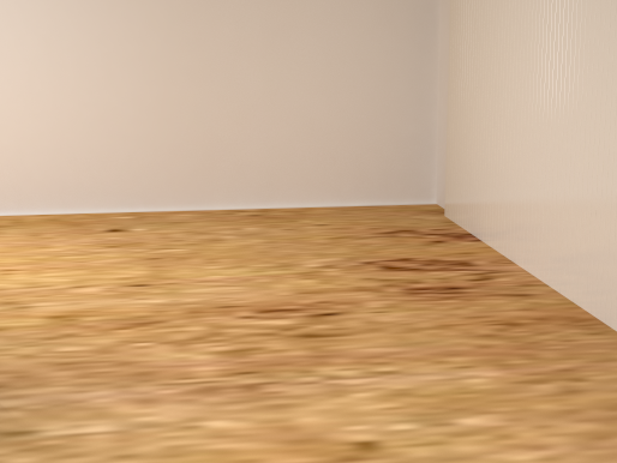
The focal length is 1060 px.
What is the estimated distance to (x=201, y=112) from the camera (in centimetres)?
718

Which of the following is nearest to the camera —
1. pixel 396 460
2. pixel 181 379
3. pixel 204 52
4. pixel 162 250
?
pixel 396 460

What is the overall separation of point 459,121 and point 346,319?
7.79 feet

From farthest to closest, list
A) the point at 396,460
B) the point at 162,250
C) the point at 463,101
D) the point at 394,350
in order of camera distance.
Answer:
1. the point at 463,101
2. the point at 162,250
3. the point at 394,350
4. the point at 396,460

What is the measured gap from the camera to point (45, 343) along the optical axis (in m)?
4.44

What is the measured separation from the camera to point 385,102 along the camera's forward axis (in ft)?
24.2

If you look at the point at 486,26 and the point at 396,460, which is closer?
the point at 396,460

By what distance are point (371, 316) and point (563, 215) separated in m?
1.10

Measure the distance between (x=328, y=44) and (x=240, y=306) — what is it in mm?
2812

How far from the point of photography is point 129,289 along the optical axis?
5.27 metres

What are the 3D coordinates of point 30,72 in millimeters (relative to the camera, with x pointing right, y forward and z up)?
(-1812, 6946, 1040)

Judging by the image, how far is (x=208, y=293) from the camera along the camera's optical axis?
520 cm

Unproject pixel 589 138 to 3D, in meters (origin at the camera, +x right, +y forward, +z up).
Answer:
(1.29, 4.79, 0.42)

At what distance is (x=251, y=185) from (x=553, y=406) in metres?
3.92

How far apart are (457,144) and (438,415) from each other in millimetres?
3363

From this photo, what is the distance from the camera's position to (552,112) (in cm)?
521

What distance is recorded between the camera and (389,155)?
7459mm

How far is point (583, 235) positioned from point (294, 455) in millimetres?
2146

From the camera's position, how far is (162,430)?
11.7ft

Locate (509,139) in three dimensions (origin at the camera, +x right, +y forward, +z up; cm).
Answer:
(111, 583, 51)

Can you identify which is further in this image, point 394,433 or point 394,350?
point 394,350

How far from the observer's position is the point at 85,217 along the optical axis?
23.0 ft

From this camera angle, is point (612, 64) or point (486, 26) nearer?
point (612, 64)
